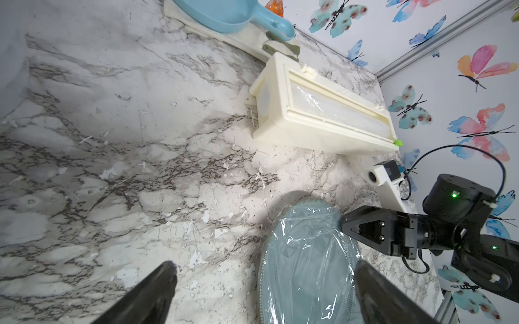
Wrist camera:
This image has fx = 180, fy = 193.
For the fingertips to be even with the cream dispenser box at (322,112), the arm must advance 20.9cm.
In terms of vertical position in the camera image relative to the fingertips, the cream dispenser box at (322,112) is further up.
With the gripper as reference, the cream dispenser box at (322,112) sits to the right.
